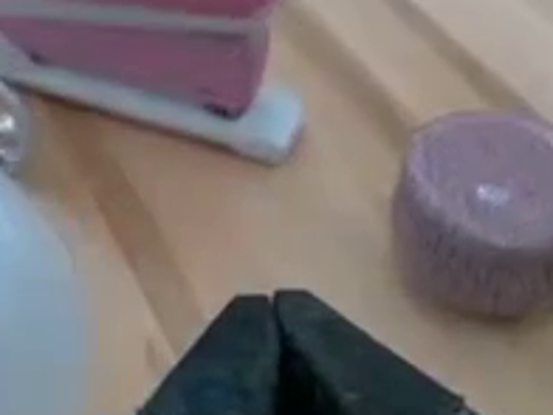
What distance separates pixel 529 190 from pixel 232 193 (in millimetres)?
97

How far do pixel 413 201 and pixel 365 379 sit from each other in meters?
0.192

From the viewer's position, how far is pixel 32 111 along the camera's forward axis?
1.101 ft

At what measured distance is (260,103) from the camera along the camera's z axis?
1.073ft

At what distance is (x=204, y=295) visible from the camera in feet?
0.921

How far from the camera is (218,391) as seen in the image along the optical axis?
7.9cm

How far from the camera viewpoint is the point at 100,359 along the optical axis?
260 mm

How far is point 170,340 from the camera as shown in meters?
0.267

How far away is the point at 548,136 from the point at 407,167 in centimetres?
4.5

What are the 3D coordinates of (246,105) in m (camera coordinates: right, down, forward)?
(-0.011, -0.035, 0.318)

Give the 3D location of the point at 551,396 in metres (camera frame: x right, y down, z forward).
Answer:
(0.074, 0.051, 0.258)

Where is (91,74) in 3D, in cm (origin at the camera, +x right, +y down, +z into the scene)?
(-6.7, -4.8, 32.5)

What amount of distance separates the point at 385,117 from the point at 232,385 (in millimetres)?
275

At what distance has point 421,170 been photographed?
274 mm

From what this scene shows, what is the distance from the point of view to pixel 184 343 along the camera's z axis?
0.267m

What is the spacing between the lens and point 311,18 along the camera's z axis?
0.391m
